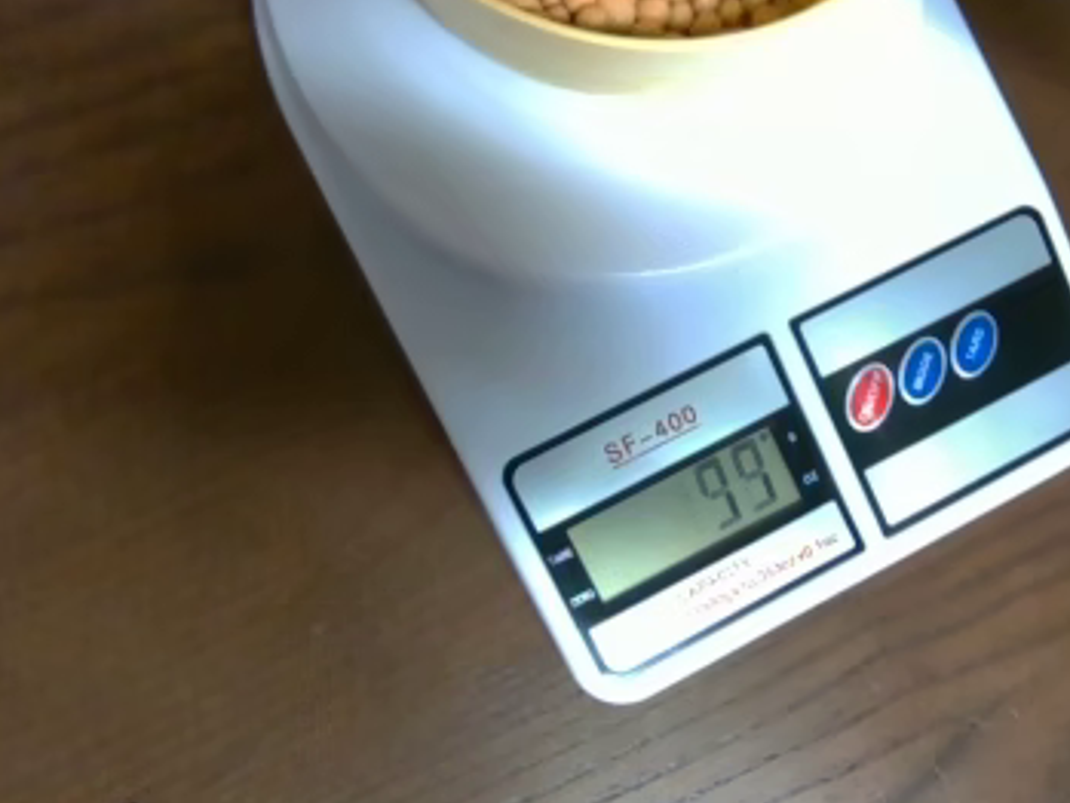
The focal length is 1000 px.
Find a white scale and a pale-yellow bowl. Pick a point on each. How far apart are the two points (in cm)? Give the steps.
White scale: pixel (734, 295), depth ~ 22.3 cm
Pale-yellow bowl: pixel (590, 59), depth ~ 16.9 cm
Offset across the image ~ 4.0 cm
Depth offset = 22.3 - 16.9 = 5.4 cm
Distance = sqrt(offset across the image**2 + depth offset**2) = sqrt(4.0**2 + 5.4**2) = 6.7 cm
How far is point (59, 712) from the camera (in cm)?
22.3
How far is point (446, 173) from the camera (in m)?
0.202
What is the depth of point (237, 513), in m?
0.229
